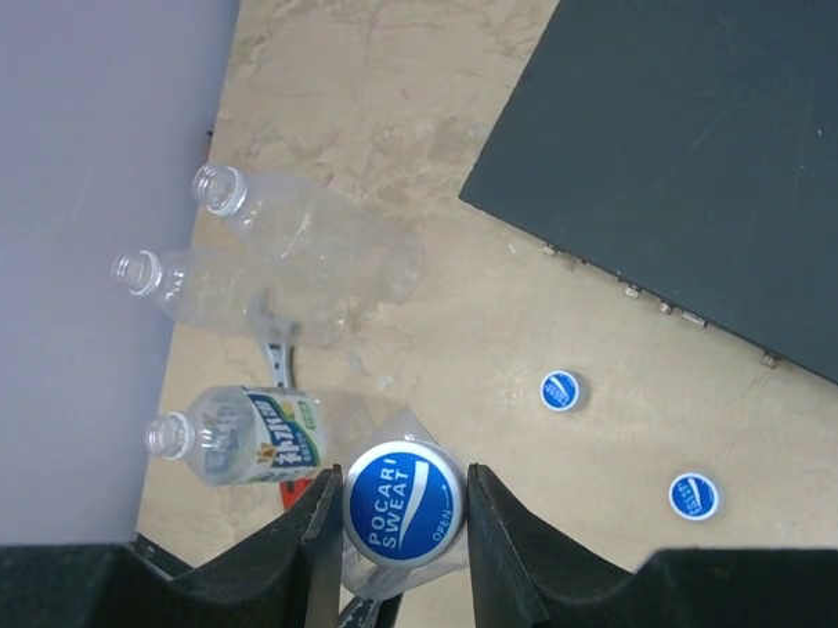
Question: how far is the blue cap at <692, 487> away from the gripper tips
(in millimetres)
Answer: 292

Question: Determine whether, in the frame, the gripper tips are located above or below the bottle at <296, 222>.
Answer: below

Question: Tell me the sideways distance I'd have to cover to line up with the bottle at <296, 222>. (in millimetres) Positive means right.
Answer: -75

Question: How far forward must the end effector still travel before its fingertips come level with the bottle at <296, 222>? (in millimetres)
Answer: 270

